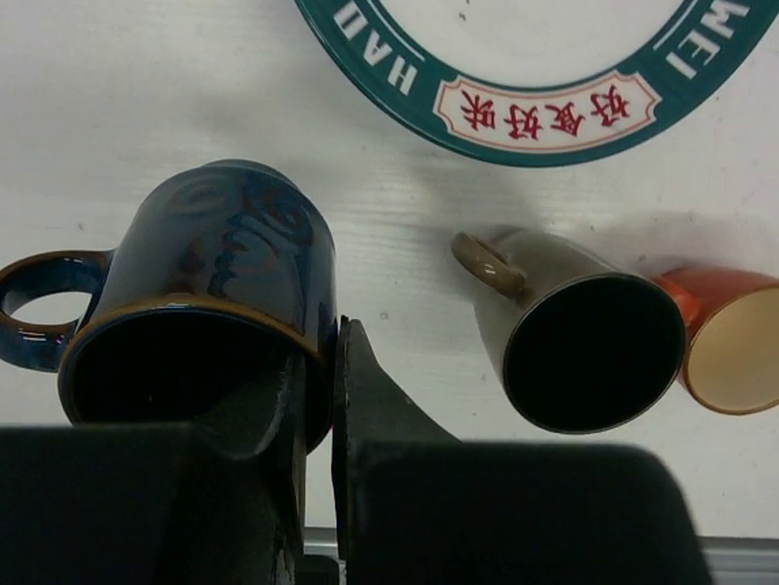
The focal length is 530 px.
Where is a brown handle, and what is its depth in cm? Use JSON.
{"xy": [478, 258], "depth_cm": 18.7}
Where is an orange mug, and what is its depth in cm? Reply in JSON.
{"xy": [729, 306], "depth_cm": 22.0}
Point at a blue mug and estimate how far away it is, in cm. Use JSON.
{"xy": [216, 285], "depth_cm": 11.3}
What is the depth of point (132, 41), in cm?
22.3
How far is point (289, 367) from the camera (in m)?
0.103
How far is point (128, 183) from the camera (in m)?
0.245
